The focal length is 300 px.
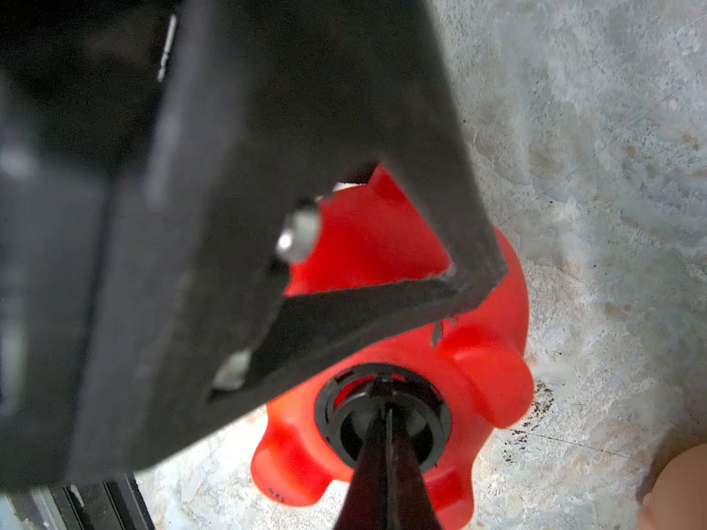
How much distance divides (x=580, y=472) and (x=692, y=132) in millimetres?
210

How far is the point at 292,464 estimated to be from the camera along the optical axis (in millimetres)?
101

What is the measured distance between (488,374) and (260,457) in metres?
0.076

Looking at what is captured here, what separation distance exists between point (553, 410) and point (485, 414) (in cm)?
14.6

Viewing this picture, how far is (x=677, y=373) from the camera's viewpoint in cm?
17.2

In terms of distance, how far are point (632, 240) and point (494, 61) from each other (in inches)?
5.08

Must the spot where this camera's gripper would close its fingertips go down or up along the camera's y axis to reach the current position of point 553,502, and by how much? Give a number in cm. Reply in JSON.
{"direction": "down", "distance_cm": 10.3}

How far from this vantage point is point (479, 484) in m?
0.199

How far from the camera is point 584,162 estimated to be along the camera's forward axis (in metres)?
0.162

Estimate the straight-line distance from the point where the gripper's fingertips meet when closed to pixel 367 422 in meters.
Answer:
0.010

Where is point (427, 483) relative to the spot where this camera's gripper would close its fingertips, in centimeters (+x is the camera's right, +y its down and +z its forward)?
(1.6, 1.9, 0.4)

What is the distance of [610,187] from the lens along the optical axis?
0.531ft

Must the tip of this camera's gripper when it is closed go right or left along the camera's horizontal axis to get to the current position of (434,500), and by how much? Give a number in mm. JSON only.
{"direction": "right", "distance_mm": 17}

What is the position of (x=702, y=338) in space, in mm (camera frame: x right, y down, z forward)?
(219, 43, 167)

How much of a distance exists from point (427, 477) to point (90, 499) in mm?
277

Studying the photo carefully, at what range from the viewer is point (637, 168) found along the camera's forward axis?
0.520ft

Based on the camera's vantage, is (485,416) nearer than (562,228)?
Yes

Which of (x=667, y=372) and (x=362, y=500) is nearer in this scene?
(x=362, y=500)

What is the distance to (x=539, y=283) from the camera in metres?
0.175

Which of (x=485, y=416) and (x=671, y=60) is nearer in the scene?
(x=485, y=416)

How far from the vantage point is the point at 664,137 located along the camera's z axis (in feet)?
0.506

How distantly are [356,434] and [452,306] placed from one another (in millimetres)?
50

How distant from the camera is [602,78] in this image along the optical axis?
0.508ft

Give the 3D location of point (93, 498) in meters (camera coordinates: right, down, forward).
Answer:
(-0.190, 0.160, 0.241)

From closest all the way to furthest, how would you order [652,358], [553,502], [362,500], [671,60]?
[362,500] → [671,60] → [652,358] → [553,502]

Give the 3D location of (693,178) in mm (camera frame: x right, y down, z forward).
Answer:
(199, -47, 155)

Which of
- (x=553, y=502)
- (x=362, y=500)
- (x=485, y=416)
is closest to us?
(x=362, y=500)
